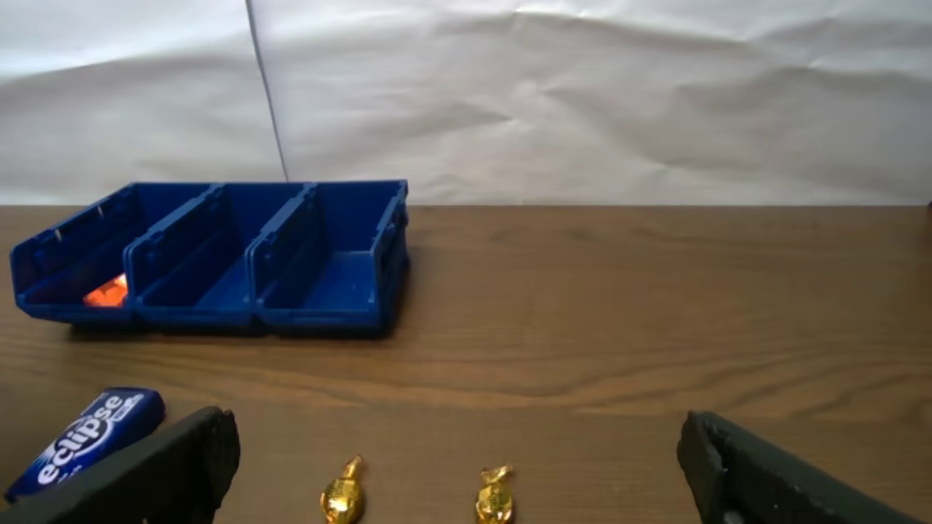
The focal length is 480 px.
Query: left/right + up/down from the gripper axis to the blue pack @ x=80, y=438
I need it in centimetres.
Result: Shift 22.8 centimetres left and 14.8 centimetres down.
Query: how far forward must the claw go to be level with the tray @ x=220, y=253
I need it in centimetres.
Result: About 34.4 centimetres.
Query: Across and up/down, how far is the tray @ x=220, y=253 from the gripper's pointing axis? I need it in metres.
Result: The gripper should go 0.249 metres left and 0.139 metres down.
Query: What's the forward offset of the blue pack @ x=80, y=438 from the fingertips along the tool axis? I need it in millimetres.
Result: Approx. 120 millimetres.
